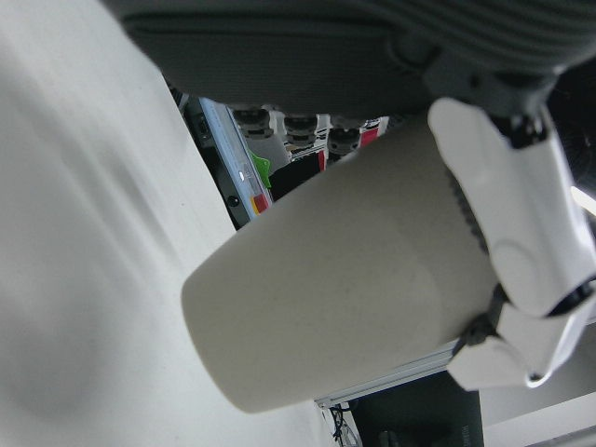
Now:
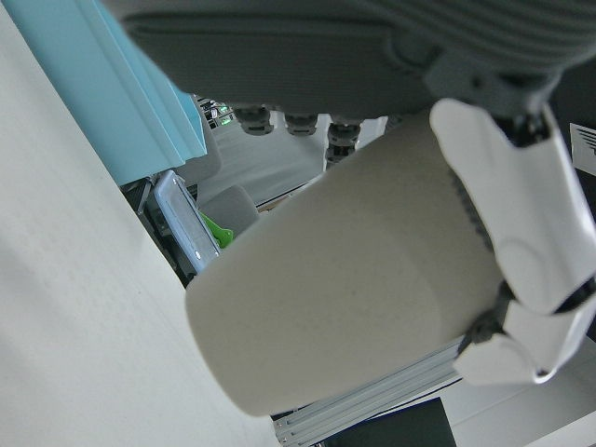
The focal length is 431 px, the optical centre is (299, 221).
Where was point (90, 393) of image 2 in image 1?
[122, 332]
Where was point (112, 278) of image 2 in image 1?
[152, 179]
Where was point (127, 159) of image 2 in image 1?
hidden
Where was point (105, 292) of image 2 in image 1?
[144, 195]
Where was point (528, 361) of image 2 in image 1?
on the gripper
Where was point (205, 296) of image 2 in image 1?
moved
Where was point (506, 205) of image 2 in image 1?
moved
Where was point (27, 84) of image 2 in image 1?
out of view
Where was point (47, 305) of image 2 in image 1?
[64, 194]
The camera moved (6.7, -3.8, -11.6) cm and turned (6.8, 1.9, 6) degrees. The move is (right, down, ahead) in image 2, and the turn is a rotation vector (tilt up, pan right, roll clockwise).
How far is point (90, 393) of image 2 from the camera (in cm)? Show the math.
Same point in image 1: (122, 332)
Lens distortion: small
Without the rotation = (122, 332) rotated by (-6.8, -1.9, -6) degrees = (113, 411)
Parallax in x = 113 - 90 = 23 px
Pixels from centre = 113 - 299 = -186 px
Depth = (focal length * move right - pixels from centre * move ahead) / parallax = (431 * 6.7 - (-186) * (-11.6)) / 23 = (2887.7 - 2157.6) / 23 = 730.1 / 23 = 31.7 cm
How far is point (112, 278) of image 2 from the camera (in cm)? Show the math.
Same point in image 1: (152, 179)
Lens distortion: small
Without the rotation = (152, 179) rotated by (-6.8, -1.9, -6) degrees = (135, 246)
Parallax in y = 246 - 278 = -32 px
Pixels from centre = 246 - 221 = 25 px
Depth = (focal length * move down - pixels from centre * move ahead) / parallax = (431 * (-3.8) - 25 * (-11.6)) / (-32) = (-1637.8 - (-290)) / (-32) = -1347.8 / (-32) = 42.1 cm
